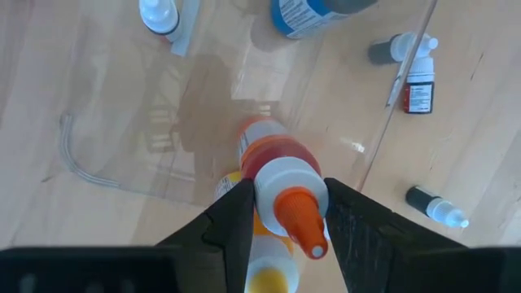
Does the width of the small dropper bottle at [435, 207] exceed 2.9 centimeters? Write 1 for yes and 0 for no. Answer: 0
